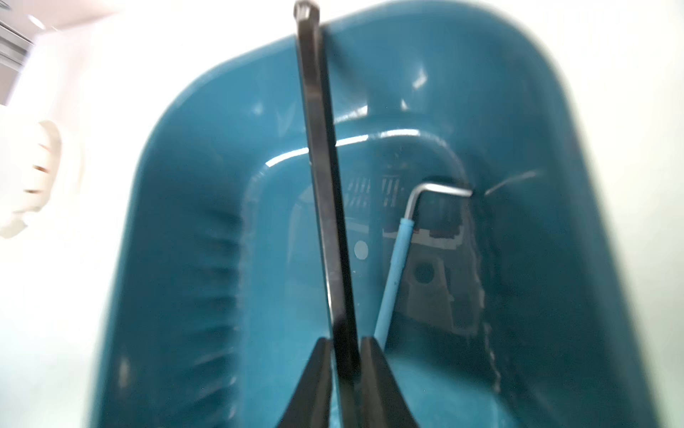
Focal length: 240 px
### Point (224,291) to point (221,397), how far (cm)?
5.2 cm.

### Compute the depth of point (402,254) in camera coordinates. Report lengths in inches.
5.0 in.

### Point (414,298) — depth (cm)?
12.2 cm.

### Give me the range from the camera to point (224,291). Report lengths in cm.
14.0 cm.

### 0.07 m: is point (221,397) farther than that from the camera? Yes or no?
Yes.

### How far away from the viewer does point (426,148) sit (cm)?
13.3 cm.

